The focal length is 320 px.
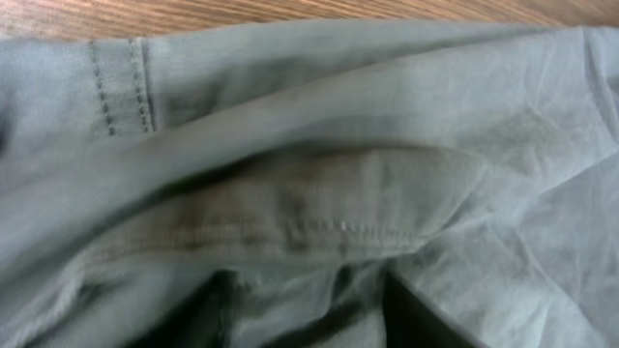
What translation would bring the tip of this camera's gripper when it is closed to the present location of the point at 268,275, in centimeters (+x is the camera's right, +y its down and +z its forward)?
(-1.6, 0.7, 3.3)

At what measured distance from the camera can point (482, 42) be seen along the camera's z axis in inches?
7.19

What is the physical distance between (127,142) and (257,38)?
0.061m

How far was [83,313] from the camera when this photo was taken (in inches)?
3.86

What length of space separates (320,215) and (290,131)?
38mm

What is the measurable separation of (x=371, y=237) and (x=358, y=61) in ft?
0.277

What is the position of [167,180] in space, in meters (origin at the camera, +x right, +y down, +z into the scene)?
(-0.050, 0.002, 0.109)

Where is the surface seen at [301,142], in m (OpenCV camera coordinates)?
(-0.004, -0.014, 0.139)

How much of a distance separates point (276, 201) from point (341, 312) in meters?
0.062

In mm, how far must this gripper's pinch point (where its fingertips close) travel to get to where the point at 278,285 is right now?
40

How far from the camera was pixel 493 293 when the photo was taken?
195mm

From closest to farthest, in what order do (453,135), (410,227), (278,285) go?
(278,285)
(410,227)
(453,135)

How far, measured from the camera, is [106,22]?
0.097 meters

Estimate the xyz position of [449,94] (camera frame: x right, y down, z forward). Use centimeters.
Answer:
(7.8, -4.5, 17.4)

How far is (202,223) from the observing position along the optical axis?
0.115 meters

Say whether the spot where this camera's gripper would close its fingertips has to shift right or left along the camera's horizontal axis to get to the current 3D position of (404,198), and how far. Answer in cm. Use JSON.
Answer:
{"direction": "right", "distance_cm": 4.9}

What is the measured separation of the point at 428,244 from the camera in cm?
17.4

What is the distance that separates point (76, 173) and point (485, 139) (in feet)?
0.677

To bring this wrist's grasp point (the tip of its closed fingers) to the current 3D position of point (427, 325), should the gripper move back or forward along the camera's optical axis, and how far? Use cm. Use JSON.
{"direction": "back", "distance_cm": 3.2}

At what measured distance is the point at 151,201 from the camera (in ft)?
0.361

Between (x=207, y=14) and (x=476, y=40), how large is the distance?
152 millimetres

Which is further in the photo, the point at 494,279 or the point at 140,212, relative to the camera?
the point at 494,279

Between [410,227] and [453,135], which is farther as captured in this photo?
[453,135]

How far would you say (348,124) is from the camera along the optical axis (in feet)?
0.487

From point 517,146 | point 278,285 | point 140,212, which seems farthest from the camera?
point 517,146

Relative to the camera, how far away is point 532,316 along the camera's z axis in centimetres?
21.4
